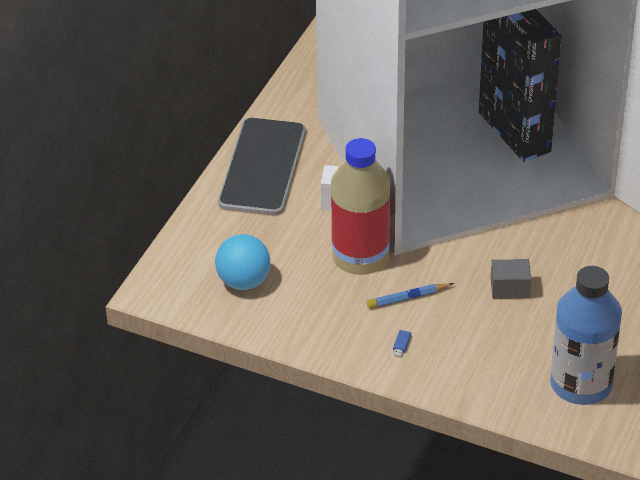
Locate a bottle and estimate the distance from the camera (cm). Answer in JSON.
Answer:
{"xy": [360, 211], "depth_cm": 205.4}

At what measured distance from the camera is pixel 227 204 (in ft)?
7.164

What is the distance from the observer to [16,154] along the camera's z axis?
2.313 m

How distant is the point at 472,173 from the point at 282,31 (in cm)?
84.0

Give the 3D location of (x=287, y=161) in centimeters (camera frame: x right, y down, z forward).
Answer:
(-3.5, -8.5, 223.1)

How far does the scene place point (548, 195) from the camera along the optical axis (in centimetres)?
218.8

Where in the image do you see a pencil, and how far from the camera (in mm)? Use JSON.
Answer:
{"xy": [405, 295], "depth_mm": 2082}

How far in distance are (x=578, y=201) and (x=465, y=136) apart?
0.156 metres

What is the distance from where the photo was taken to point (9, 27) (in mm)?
2213

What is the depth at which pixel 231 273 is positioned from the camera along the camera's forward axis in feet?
6.784

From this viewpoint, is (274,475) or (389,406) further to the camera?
(274,475)

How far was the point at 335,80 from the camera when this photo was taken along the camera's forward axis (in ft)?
7.169

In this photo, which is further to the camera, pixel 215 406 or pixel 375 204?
pixel 215 406

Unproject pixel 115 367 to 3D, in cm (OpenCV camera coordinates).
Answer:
(-27.5, 17.1, 275.9)

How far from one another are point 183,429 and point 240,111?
0.498 meters

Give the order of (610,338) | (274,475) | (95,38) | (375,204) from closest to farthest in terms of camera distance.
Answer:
(610,338) → (375,204) → (95,38) → (274,475)

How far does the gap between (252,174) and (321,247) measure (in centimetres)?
13.0

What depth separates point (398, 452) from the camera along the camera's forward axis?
9.952ft

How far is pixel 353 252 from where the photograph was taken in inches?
82.48
